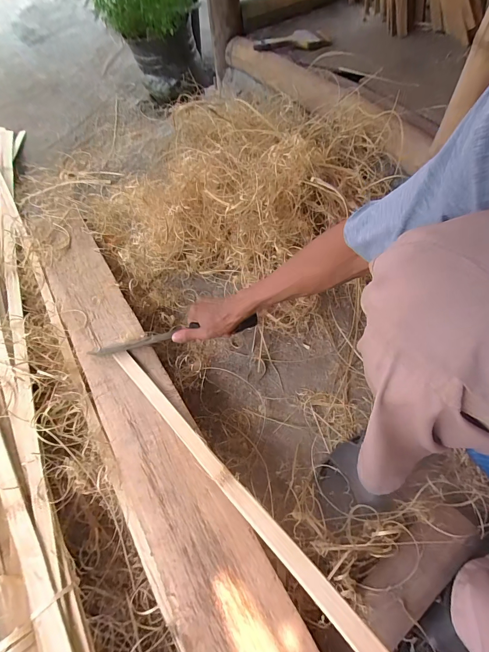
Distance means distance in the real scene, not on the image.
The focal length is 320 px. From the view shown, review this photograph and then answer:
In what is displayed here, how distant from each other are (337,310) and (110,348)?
1.505 feet

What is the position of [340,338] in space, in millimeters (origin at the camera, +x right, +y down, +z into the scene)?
(202, 26, 647)

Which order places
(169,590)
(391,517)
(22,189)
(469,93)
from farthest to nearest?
(22,189), (469,93), (391,517), (169,590)

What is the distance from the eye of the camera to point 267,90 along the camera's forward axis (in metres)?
0.864

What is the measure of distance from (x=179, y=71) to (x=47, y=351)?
3.300ft

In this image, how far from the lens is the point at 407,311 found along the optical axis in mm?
160

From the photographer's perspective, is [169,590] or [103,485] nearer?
[169,590]

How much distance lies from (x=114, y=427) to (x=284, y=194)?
52.8 cm

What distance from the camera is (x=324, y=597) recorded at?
1.197 feet

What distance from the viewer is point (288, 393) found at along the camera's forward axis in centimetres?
61.2

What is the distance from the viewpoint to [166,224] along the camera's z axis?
697 millimetres

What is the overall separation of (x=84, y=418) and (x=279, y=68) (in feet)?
3.156

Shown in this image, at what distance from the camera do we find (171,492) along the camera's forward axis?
0.461 m

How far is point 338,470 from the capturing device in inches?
19.75

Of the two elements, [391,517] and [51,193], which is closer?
[391,517]

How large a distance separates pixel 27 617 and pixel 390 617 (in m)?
0.463

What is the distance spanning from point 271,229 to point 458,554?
0.613 metres

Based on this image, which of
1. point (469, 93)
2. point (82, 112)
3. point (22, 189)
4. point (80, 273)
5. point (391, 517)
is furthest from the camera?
point (82, 112)

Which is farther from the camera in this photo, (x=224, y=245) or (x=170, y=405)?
(x=224, y=245)

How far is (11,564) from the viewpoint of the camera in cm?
45.8

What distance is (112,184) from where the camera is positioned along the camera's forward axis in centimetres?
94.0

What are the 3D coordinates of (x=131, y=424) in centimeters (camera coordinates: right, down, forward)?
(-17.8, 15.8, 52.0)

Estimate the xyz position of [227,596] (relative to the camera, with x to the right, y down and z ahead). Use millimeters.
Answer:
(-19, 328, 389)
